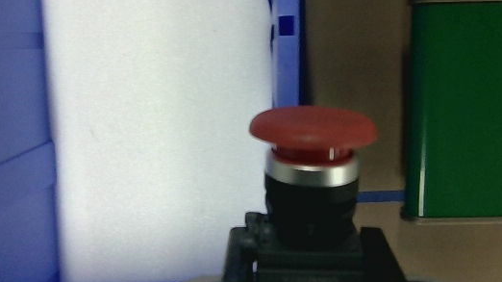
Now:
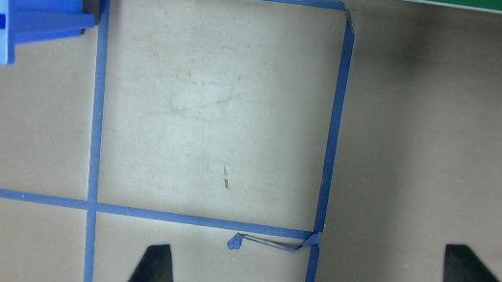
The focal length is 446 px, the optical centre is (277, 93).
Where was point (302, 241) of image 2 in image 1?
out of view
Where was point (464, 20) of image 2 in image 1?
out of view
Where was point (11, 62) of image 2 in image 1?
out of view
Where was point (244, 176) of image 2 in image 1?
out of view
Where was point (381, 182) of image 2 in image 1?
out of view
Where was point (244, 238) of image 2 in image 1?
out of view
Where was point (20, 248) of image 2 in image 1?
out of view
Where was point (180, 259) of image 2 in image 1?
out of view
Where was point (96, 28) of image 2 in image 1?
hidden
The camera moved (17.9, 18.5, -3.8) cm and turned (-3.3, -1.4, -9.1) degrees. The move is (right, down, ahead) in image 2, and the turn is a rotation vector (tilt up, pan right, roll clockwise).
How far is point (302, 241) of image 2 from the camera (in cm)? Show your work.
In image 1: out of view, so can't triangulate
Depth by eye ≈ 46.9 cm
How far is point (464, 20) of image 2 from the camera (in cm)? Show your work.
In image 1: out of view, so can't triangulate
Depth by eye ≈ 42.4 cm
